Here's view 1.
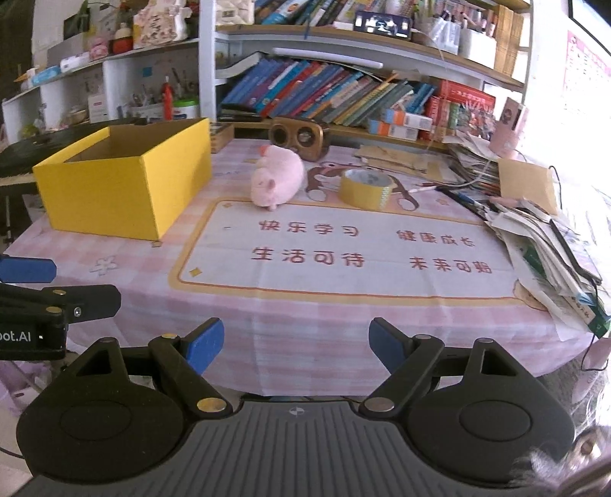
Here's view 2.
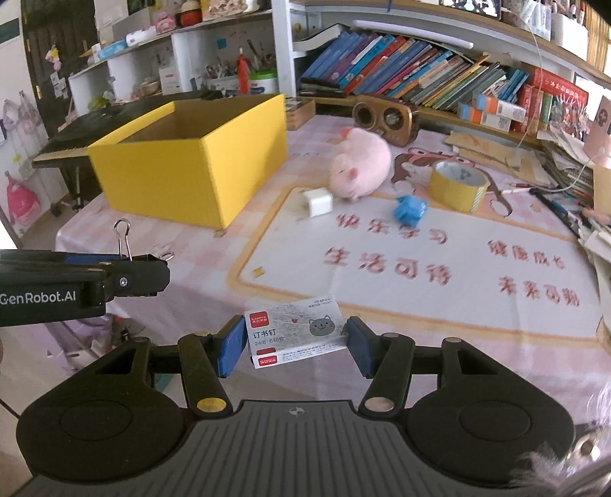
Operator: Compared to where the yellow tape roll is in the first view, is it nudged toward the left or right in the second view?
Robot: right
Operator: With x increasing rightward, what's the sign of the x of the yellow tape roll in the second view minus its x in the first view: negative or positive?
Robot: positive
